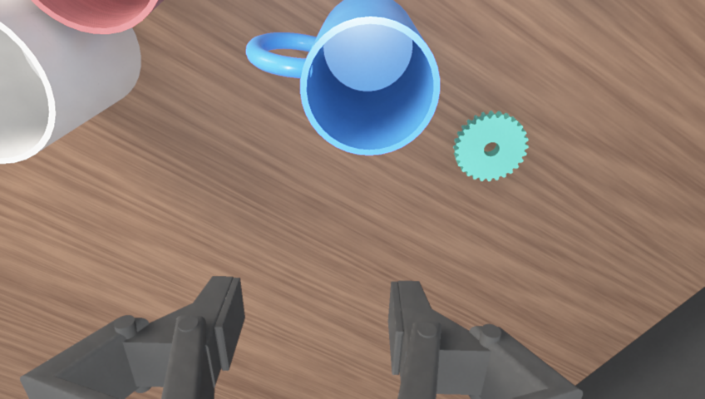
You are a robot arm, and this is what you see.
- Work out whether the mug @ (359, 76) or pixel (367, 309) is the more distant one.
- Pixel (367, 309) is the farther one.
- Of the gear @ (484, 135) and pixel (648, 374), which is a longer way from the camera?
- I'd go with pixel (648, 374).
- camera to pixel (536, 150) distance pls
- The depth is 35.5 cm.
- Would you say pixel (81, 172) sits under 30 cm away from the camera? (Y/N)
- N
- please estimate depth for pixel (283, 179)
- Its depth is about 37.2 cm.
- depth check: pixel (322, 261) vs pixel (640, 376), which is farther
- Pixel (640, 376) is the farther one.
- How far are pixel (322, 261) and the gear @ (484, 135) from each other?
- Roughly 18.0 cm in a straight line.
